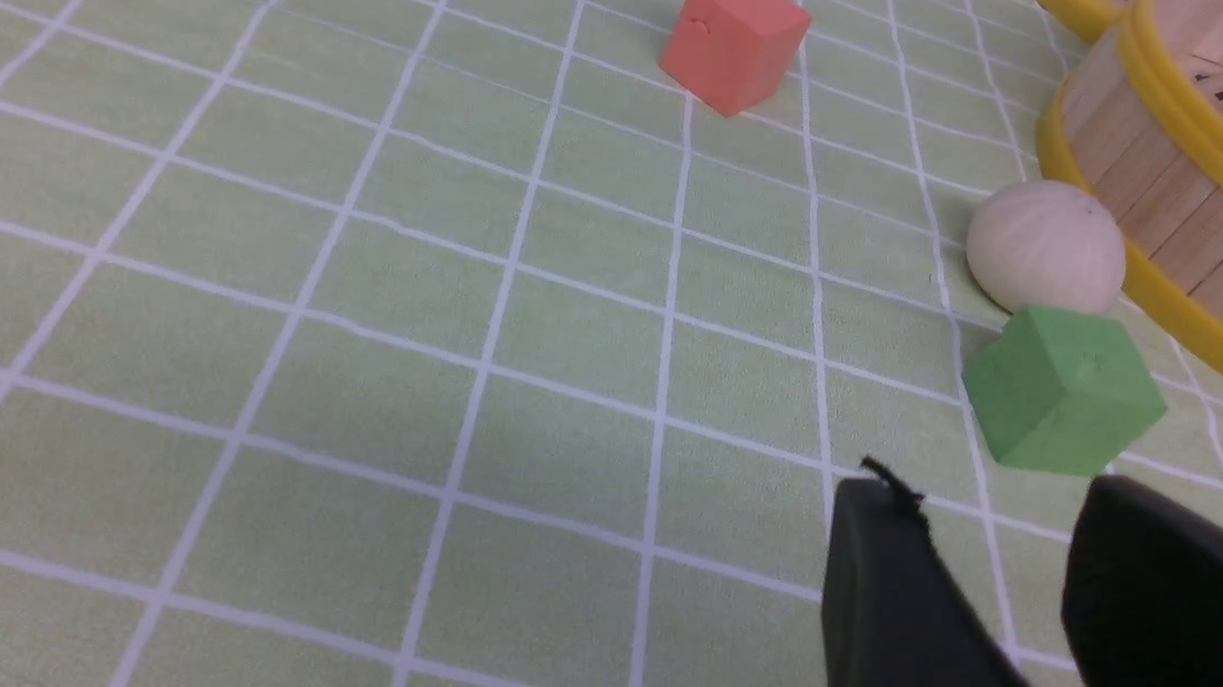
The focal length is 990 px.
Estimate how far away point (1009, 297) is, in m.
0.331
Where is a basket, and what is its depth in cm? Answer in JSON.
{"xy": [1182, 213], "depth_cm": 35.3}
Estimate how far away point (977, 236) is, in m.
0.339
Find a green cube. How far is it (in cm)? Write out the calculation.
Location: (1062, 390)
Opposite edges: (989, 451), (1127, 332)
Span in pixels = sqrt((1127 - 989)^2 + (451 - 332)^2) = 182 px
Real span ≈ 5.3 cm
Depth = focal length * real span / span in pixels = 990 * 5.3 / 182 = 28.8 cm
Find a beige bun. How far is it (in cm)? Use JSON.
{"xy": [1045, 246], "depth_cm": 32.0}
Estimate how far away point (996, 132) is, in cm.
42.4
